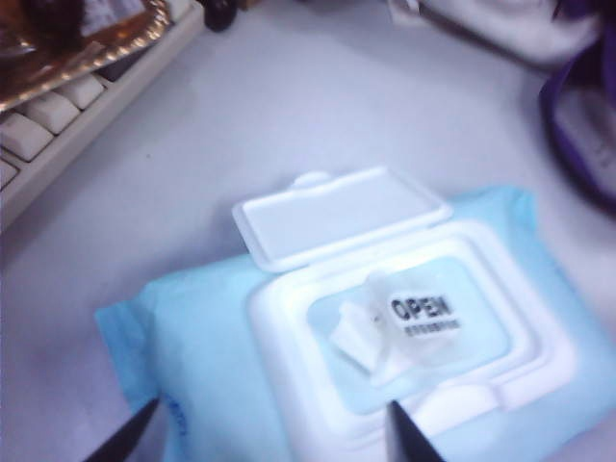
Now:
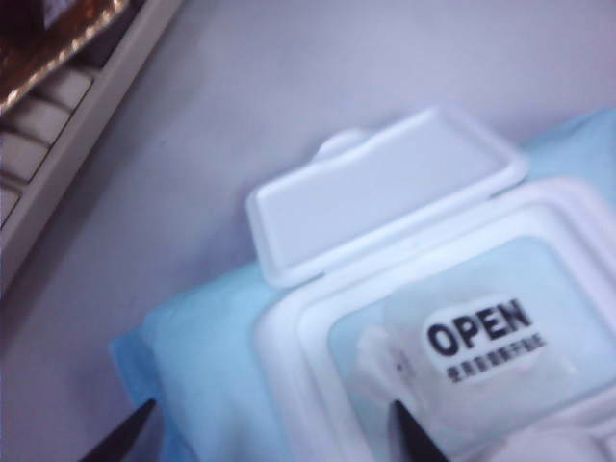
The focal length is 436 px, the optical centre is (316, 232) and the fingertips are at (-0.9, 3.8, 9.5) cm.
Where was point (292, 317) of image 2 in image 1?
[282, 293]
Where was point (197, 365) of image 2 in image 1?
[195, 326]
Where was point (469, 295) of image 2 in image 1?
[415, 286]
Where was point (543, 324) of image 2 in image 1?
[459, 314]
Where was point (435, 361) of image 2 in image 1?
[397, 321]
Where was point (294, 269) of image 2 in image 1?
[282, 259]
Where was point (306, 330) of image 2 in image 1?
[294, 303]
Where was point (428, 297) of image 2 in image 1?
[389, 284]
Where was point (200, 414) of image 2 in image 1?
[195, 366]
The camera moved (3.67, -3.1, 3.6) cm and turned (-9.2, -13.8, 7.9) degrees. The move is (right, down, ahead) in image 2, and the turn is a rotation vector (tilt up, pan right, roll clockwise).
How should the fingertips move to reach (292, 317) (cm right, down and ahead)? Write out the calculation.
Same point in image 1: (282, 293)
Lens distortion: small
Corrected for the turn = (282, 293) rotated by (9.2, 13.8, -7.9) degrees = (391, 220)
Parallax in x = 391 - 292 = 99 px
Pixels from centre = 391 - 316 = 75 px
Depth = (focal length * move right - pixels from centre * move ahead) / parallax = (436 * 3.67 - 75 * 3.6) / 99 = (1600.12 - 270) / 99 = 1330.12 / 99 = 13.4 cm
Right of the camera = (x - centre x) * depth / focal length = (292 - 316) * 13.4 / 436 = -0.7 cm
Down from the camera = (y - centre y) * depth / focal length = (317 - 232) * 13.4 / 436 = 2.6 cm
Offset = (right, down, depth) - fingertips = (-0.7, 2.6, 13.4) - (-0.9, 3.8, 9.5) = (0.2, -1.2, 3.9) cm
Between the fingers? no
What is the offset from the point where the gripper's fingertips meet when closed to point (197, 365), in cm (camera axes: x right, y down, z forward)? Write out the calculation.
Same point in image 1: (195, 326)
Lens distortion: small
Corrected for the turn = (195, 326) rotated by (9.2, 13.8, -7.9) degrees = (313, 260)
Parallax in x = 313 - 197 = 116 px
Pixels from centre = 313 - 316 = -3 px
Depth = (focal length * move right - pixels from centre * move ahead) / parallax = (436 * 3.67 - (-3) * 3.6) / 116 = (1600.12 - (-10.8)) / 116 = 1610.92 / 116 = 13.9 cm
Right of the camera = (x - centre x) * depth / focal length = (197 - 316) * 13.9 / 436 = -3.8 cm
Down from the camera = (y - centre y) * depth / focal length = (365 - 232) * 13.9 / 436 = 4.2 cm
Offset = (right, down, depth) - fingertips = (-3.8, 4.2, 13.9) - (-0.9, 3.8, 9.5) = (-2.9, 0.4, 4.4) cm
Between the fingers? no
